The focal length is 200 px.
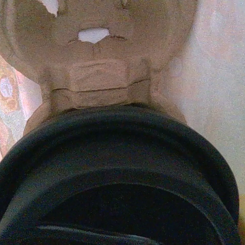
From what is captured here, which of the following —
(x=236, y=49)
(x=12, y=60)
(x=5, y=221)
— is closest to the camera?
(x=5, y=221)

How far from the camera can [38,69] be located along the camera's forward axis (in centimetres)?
9.4

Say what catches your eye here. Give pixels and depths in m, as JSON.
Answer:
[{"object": "brown pulp cup carrier", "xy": [94, 57], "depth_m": 0.100}]

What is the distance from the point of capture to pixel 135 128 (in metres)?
0.066

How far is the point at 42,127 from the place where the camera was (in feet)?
0.210

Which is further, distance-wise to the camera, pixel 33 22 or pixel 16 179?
pixel 33 22

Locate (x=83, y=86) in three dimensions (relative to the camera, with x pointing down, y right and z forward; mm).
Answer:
(-17, -19, 95)

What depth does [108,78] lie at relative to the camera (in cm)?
9.6

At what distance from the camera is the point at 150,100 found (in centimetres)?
10.9

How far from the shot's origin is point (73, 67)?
0.095 meters

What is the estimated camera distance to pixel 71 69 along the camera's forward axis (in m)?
0.095

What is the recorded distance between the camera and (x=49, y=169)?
2.31 inches

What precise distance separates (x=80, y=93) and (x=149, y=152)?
5.0cm

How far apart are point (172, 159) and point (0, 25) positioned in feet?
0.304

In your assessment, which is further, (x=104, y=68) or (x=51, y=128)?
(x=104, y=68)

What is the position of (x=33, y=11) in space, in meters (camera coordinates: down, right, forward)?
(-0.054, -0.043, 0.093)

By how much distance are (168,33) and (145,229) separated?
0.092m

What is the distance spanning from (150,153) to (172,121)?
13 mm
